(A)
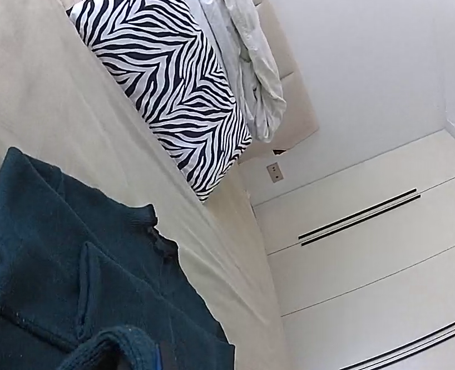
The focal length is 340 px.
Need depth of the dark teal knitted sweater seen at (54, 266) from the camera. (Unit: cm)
Depth: 24.7 cm.
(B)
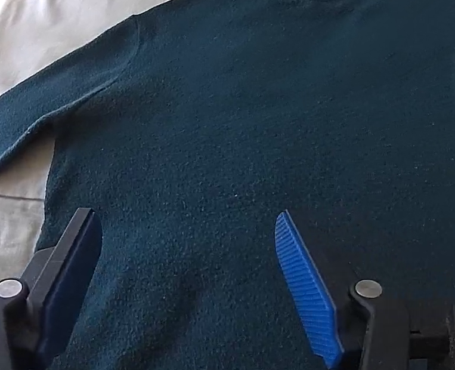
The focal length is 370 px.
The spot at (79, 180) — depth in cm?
Roughly 30.5 cm from the viewpoint.
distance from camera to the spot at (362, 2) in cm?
Around 31.8 cm.
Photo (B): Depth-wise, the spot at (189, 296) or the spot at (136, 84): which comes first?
Closer: the spot at (189, 296)
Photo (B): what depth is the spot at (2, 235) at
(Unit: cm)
Close to 29.8 cm.
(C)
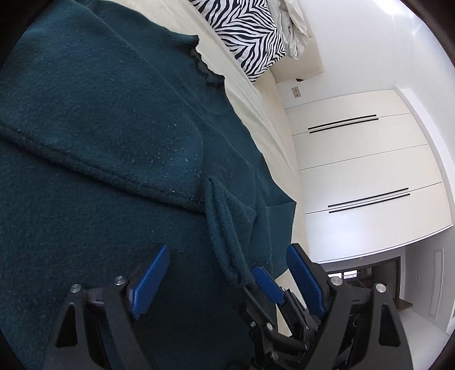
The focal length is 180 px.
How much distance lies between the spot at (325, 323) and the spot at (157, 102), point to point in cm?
18.7 cm
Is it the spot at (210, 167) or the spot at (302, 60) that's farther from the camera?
The spot at (302, 60), by depth.
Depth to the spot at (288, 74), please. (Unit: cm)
Maybe 143.5 cm.
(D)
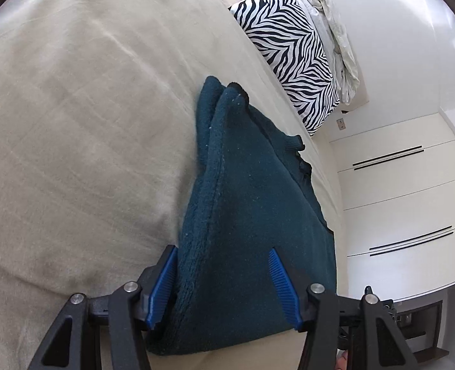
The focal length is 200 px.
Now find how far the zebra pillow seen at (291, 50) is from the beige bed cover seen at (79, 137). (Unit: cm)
Approximately 67.7 cm.
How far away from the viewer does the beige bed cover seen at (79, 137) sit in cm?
Approximately 7.3 cm.
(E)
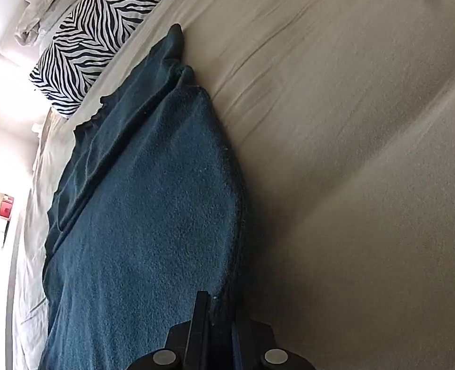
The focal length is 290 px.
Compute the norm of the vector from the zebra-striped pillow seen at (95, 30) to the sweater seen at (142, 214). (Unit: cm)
Just about 83.6 cm.
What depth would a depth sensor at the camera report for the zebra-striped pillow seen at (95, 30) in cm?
The zebra-striped pillow seen at (95, 30) sits about 80.6 cm away.
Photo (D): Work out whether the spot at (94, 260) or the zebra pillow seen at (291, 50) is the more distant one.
The zebra pillow seen at (291, 50) is further away.
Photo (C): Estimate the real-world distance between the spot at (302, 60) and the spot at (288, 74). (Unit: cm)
My estimate is 25.1 cm.
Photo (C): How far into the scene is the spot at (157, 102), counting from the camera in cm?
13.1 cm or so.
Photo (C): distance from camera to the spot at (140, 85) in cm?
The camera is 11.2 cm from the spot at (140, 85).
